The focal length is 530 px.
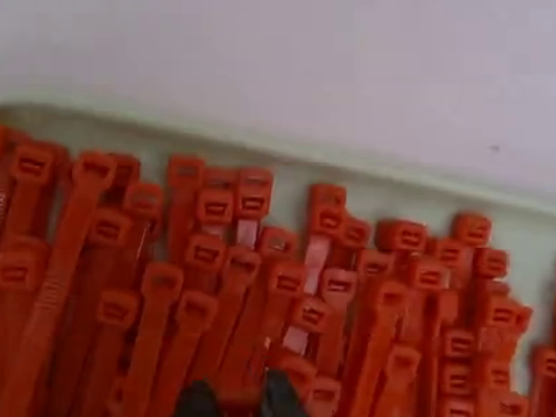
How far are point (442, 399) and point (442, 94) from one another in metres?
0.088

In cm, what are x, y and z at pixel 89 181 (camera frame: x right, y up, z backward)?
(-4.5, 0.6, -12.4)

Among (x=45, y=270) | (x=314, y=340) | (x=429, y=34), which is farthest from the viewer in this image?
(x=429, y=34)

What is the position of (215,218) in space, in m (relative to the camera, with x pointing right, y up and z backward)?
(-0.016, -0.003, -0.133)

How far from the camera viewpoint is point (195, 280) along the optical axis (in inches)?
5.17

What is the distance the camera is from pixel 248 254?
0.443 feet

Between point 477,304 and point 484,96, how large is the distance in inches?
2.53

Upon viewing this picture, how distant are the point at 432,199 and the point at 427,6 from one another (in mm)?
61

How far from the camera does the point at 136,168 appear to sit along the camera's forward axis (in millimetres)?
132

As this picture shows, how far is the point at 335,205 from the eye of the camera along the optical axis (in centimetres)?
14.4

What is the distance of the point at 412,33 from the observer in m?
0.164

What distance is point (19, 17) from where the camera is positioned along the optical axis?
13.5cm

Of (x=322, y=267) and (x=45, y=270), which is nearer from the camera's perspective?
(x=45, y=270)

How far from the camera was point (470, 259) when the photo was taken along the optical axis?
0.158m

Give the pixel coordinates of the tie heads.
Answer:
(196, 310)

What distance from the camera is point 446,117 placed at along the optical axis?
0.165 metres

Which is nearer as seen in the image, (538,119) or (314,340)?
(314,340)

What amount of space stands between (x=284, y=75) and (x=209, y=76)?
22mm
